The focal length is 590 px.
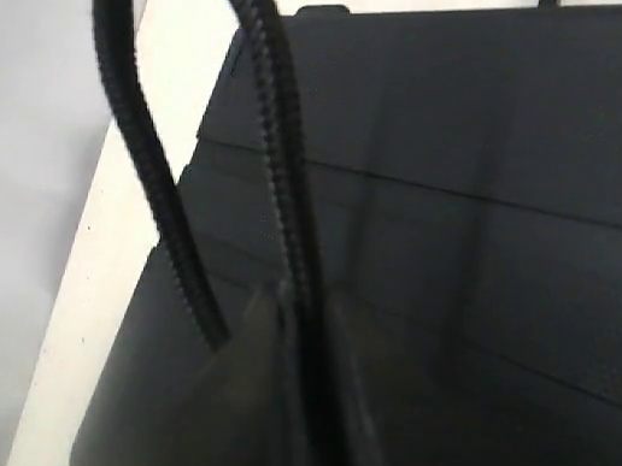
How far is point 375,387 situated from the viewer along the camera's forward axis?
0.254 ft

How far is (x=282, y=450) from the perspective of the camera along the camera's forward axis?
0.062m

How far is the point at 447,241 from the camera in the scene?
0.169 meters

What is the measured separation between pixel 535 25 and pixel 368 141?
0.200ft

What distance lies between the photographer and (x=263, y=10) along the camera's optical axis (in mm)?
88

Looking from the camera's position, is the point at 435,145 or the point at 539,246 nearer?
the point at 539,246

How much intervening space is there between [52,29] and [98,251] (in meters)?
0.149

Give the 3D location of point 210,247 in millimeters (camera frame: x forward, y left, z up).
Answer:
(232, 39, -6)

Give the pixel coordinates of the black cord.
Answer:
[274, 113]

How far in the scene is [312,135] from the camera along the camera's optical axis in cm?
21.4

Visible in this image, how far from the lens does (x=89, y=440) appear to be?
245 mm

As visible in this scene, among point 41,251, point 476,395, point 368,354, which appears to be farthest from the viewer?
point 41,251

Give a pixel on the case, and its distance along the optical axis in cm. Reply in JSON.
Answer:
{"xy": [500, 235], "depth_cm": 16.0}

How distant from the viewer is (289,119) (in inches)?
3.70

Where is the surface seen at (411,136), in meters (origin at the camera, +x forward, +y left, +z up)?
(0.187, -0.032, 0.031)

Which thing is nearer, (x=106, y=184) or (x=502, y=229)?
(x=502, y=229)

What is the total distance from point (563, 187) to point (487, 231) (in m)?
0.022

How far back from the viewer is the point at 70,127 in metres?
0.403

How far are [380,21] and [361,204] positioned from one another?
0.230 feet
